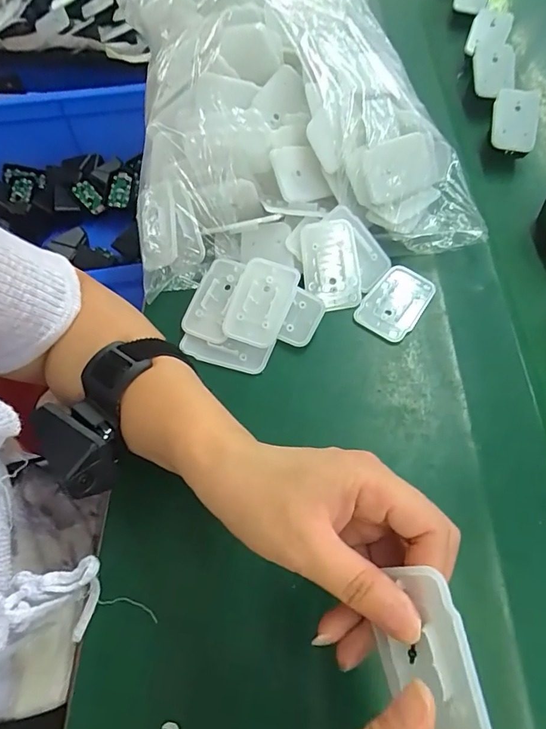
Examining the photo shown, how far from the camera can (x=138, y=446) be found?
26.0 cm

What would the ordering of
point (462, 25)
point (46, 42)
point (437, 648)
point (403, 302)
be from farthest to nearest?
point (46, 42), point (462, 25), point (403, 302), point (437, 648)

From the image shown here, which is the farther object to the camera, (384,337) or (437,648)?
(384,337)

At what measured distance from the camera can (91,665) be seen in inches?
10.55

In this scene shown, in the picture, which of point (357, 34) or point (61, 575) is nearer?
point (61, 575)

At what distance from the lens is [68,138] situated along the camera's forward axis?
2.406 feet

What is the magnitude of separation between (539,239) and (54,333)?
0.398m

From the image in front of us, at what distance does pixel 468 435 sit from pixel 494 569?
0.276 feet

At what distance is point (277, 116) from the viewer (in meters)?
0.382

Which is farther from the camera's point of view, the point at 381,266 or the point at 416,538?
the point at 381,266

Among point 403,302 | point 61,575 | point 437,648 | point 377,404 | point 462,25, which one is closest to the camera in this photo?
point 437,648

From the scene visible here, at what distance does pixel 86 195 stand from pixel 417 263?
57.1 cm

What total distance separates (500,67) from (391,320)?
318mm

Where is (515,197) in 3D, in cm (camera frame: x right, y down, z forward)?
(23.1, -15.9, 42.6)

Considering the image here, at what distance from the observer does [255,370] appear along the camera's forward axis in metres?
0.340

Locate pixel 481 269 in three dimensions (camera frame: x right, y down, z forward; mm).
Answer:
(175, -79, 376)

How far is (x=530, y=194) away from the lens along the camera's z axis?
0.421m

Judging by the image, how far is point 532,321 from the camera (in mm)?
358

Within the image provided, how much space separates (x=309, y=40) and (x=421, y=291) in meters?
0.216

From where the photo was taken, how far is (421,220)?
0.379 metres

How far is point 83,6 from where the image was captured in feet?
2.822

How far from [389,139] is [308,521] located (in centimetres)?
31.1

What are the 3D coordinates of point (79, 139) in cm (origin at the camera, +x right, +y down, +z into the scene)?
(-31.0, -36.1, 74.2)
